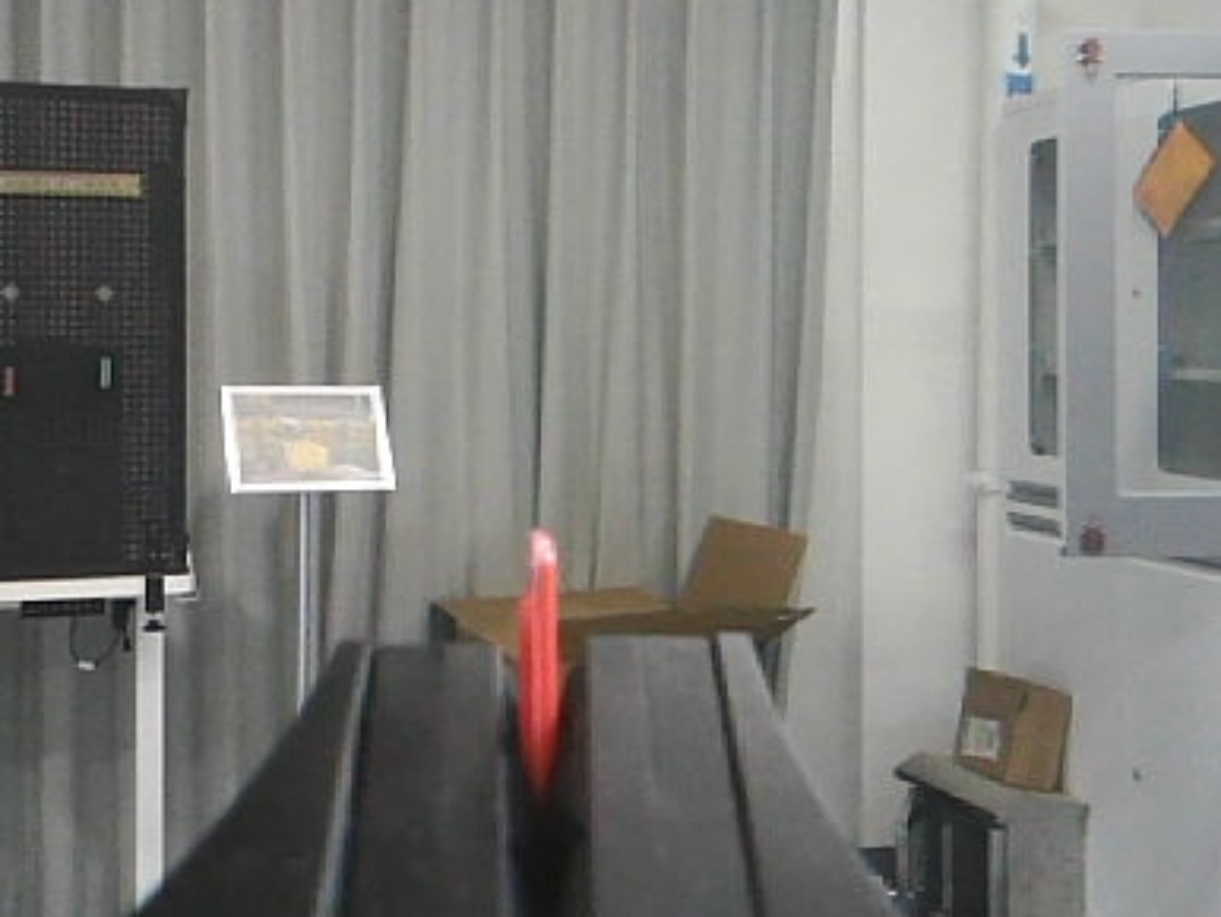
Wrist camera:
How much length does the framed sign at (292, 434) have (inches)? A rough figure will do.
11in, roughly.
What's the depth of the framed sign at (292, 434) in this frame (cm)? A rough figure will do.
Approximately 271cm.
